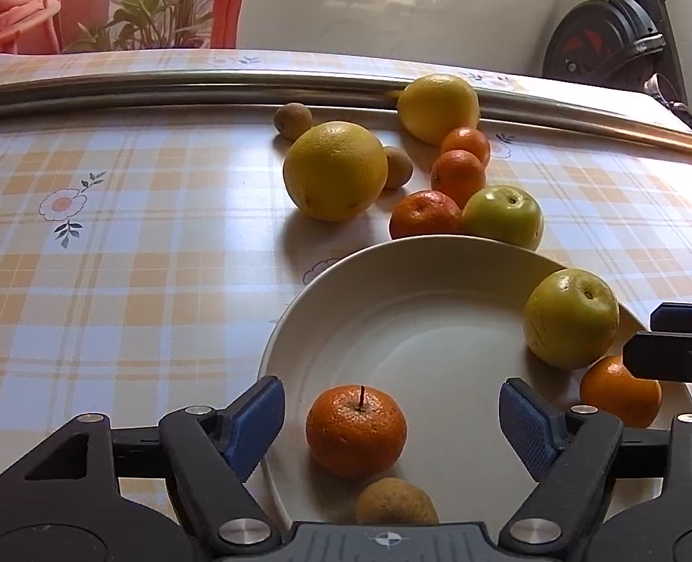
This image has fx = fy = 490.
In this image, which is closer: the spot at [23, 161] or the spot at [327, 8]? the spot at [23, 161]
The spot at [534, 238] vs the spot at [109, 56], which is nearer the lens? the spot at [534, 238]
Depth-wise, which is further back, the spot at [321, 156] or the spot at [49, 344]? the spot at [321, 156]
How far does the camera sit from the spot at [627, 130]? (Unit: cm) approximately 43.7 cm
